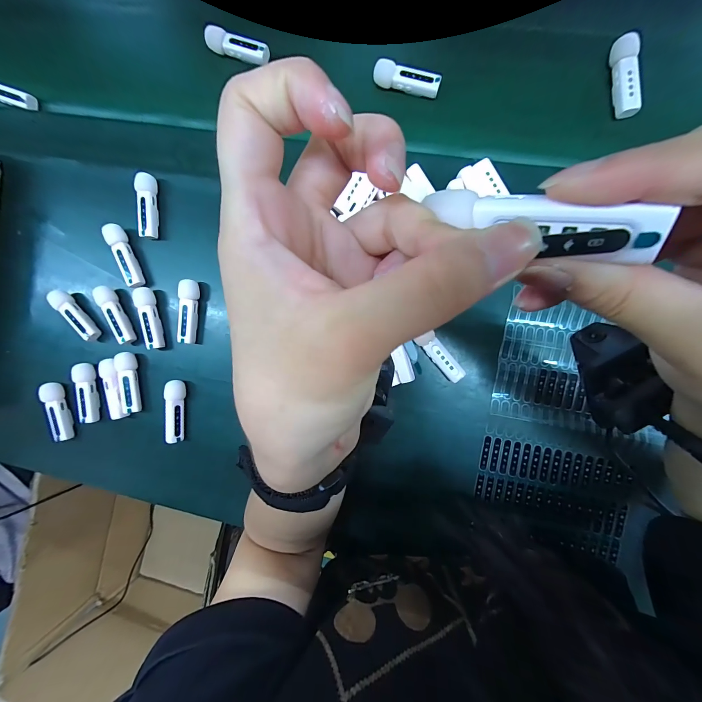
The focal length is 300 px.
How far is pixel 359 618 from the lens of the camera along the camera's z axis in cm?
17.3

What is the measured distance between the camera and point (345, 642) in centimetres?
16.1

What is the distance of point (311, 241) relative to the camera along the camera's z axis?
0.094 meters

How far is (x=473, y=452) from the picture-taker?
285 mm

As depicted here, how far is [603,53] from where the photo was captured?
268 millimetres

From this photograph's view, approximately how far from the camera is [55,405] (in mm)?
327

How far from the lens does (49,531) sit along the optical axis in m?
0.476

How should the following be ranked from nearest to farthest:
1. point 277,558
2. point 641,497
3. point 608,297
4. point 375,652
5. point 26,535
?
point 608,297, point 375,652, point 277,558, point 641,497, point 26,535

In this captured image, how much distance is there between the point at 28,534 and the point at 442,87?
80.3 centimetres

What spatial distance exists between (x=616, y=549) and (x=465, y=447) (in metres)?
0.158

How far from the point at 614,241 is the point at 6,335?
54.4cm

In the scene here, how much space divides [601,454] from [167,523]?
96.5 centimetres

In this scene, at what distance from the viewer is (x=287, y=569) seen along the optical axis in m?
0.209

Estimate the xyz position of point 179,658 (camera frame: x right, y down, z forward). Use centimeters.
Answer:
(-9.7, 17.4, 16.8)

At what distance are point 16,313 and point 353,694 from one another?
484 millimetres

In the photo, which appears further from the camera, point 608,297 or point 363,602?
point 363,602

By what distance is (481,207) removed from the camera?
8.7 centimetres

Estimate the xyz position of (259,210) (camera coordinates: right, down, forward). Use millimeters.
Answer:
(-24, -36, 77)

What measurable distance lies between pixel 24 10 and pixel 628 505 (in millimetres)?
1401

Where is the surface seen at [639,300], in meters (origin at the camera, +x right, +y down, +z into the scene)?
(0.077, -0.013, 0.079)

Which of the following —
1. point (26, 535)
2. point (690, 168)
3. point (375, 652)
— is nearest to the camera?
point (690, 168)

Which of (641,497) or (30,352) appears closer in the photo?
(641,497)

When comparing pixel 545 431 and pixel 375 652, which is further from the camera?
pixel 545 431
